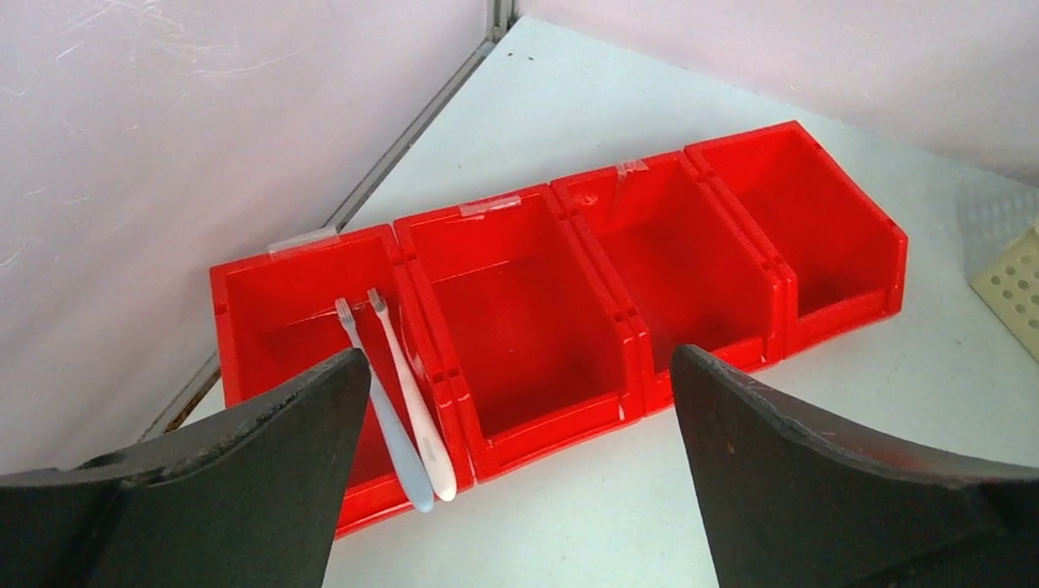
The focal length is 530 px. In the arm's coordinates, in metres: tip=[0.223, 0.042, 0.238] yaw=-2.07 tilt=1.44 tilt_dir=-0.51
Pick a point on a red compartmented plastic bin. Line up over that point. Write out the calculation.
Red compartmented plastic bin: at (532, 333)
Going straight down, the gripper lands at: (497, 517)
Offset right in the picture ≈ 0.024 m
Offset up in the picture ≈ 0.137 m
Picture right, in the arm's axes = (cos(yaw), sin(yaw)) = (cos(-2.07), sin(-2.07)) = (-0.479, -0.878)
Picture up, in the arm's axes = (-sin(yaw), cos(yaw)) = (0.878, -0.479)
Move = offset right · picture right + offset up · picture up = 0.024 · (-0.479, -0.878) + 0.137 · (0.878, -0.479) = (0.109, -0.087) m
Goal = tip + move = (0.223, 0.042) + (0.109, -0.087) = (0.332, -0.045) m
Distance to move = √(0.109² + (-0.087)²) = 0.139 m
Lined up already (within 0.02 m)? 0.139 ≥ 0.02, so no
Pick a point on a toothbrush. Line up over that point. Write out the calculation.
Toothbrush: at (426, 437)
Going straight down, the gripper lands at: (497, 517)
Offset right in the picture ≈ -0.045 m
Offset up in the picture ≈ 0.037 m
Picture right, in the arm's axes = (cos(yaw), sin(yaw)) = (cos(-2.07), sin(-2.07)) = (-0.479, -0.878)
Picture up, in the arm's axes = (-sin(yaw), cos(yaw)) = (0.878, -0.479)
Move = offset right · picture right + offset up · picture up = -0.045 · (-0.479, -0.878) + 0.037 · (0.878, -0.479) = (0.054, 0.022) m
Goal = tip + move = (0.223, 0.042) + (0.054, 0.022) = (0.277, 0.064) m
Distance to move = √(0.054² + 0.022²) = 0.058 m
Lined up already (within 0.02 m)? 0.058 ≥ 0.02, so no
